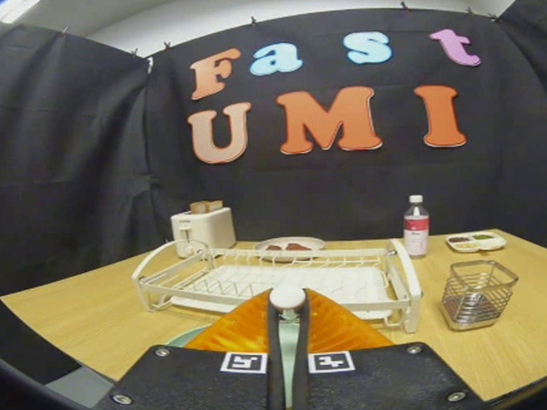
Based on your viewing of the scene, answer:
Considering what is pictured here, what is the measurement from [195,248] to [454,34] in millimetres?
1268

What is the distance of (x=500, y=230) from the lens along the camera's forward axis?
2.235 ft

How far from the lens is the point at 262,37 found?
940 millimetres

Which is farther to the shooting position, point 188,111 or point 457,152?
point 188,111

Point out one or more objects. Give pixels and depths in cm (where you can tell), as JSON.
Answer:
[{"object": "plate", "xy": [181, 337]}, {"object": "dish rack", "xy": [277, 278], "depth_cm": 53.1}]

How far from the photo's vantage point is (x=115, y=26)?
4.467 ft

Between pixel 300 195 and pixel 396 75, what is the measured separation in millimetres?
598

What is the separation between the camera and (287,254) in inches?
23.01

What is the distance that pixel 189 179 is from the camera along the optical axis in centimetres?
107.5

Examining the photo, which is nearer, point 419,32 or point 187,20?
point 419,32

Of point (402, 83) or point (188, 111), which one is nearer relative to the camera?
point (402, 83)

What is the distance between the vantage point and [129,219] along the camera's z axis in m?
1.011

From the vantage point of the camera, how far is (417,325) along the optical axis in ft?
0.895

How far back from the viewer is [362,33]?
2.629 feet

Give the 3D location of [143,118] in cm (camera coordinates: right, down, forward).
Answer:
(-60.5, -45.4, 110.3)

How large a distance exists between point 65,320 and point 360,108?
40.34 inches

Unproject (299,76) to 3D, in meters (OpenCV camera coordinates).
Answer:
(0.093, -0.540, 0.897)

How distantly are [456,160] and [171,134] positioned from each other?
1101 mm
